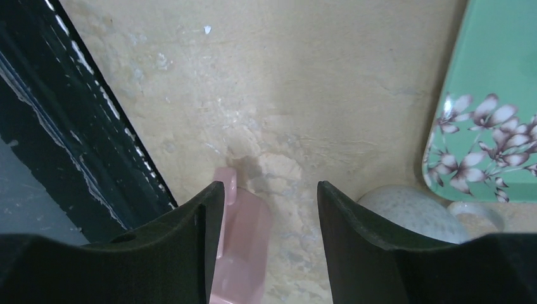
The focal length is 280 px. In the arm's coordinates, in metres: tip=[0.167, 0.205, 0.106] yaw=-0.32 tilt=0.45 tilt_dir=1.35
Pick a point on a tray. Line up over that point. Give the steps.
Tray: pixel (480, 155)
Going straight down, the gripper lands at: (277, 124)
Error right in the image ≈ 0.180 m
Error up in the image ≈ -0.025 m
Image right, in the arm's axes = (cos(yaw), sin(yaw)) = (cos(-0.32), sin(-0.32)) = (0.949, -0.315)
Image up, in the arm's axes = (-sin(yaw), cos(yaw)) = (0.315, 0.949)
Move = error right × image right + error up × image up = 0.180 × (0.949, -0.315) + (-0.025) × (0.315, 0.949) = (0.163, -0.080) m
Goal = tip + move = (0.167, 0.205) + (0.163, -0.080) = (0.330, 0.125) m
Distance to move = √(0.163² + (-0.080)²) = 0.182 m
Already lined up (within 0.02 m)? 0.182 ≥ 0.02, so no
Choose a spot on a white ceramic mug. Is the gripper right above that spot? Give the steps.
White ceramic mug: pixel (399, 202)
Going straight down, the gripper lands at: (277, 124)
Error right in the image ≈ 0.103 m
Error up in the image ≈ -0.053 m
Image right, in the arm's axes = (cos(yaw), sin(yaw)) = (cos(-0.32), sin(-0.32)) = (0.949, -0.315)
Image up, in the arm's axes = (-sin(yaw), cos(yaw)) = (0.315, 0.949)
Move = error right × image right + error up × image up = 0.103 × (0.949, -0.315) + (-0.053) × (0.315, 0.949) = (0.081, -0.083) m
Goal = tip + move = (0.167, 0.205) + (0.081, -0.083) = (0.248, 0.122) m
Distance to move = √(0.081² + (-0.083)²) = 0.116 m
Lined up (within 0.02 m)? 0.116 ≥ 0.02, so no
